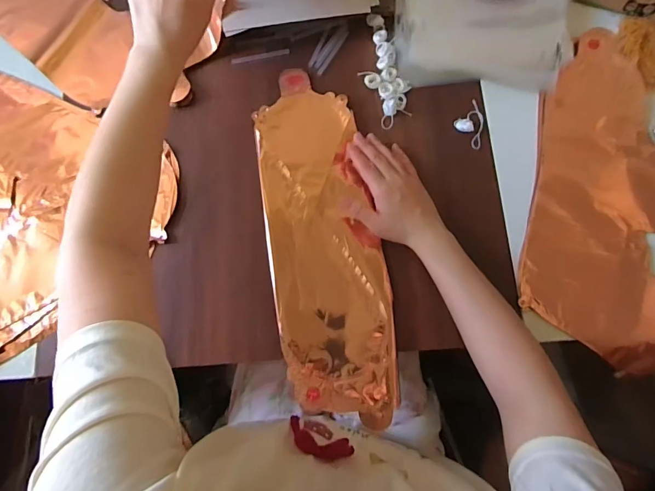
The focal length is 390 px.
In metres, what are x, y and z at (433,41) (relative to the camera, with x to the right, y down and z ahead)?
(0.144, -0.276, 0.530)

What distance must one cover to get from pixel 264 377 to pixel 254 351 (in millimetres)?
163

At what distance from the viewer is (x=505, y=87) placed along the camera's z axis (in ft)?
1.762

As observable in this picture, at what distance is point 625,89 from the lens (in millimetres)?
531

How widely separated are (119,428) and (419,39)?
1.799 ft

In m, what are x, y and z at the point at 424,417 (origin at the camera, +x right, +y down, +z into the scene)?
(0.144, 0.257, 0.585)

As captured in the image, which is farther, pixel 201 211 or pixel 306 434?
pixel 201 211

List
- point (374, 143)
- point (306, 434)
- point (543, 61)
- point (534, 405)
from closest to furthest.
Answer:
point (306, 434), point (534, 405), point (374, 143), point (543, 61)

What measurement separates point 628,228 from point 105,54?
0.721 m

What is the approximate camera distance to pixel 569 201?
518mm

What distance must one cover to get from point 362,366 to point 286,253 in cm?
16.0

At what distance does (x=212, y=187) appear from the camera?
0.490 meters

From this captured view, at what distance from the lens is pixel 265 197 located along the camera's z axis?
490 millimetres

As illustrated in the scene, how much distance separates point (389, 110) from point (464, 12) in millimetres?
174

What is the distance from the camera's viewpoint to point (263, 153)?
1.650 feet

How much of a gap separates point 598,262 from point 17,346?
0.707m

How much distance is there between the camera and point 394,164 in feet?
1.542

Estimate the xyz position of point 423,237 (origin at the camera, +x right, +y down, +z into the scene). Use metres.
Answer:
(0.109, -0.010, 0.446)

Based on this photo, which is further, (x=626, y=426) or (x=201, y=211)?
(x=626, y=426)

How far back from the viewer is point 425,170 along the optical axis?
50.4cm

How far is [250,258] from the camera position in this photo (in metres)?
0.473

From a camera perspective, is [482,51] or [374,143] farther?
[482,51]

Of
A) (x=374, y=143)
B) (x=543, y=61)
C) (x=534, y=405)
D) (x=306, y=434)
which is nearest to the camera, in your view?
(x=306, y=434)
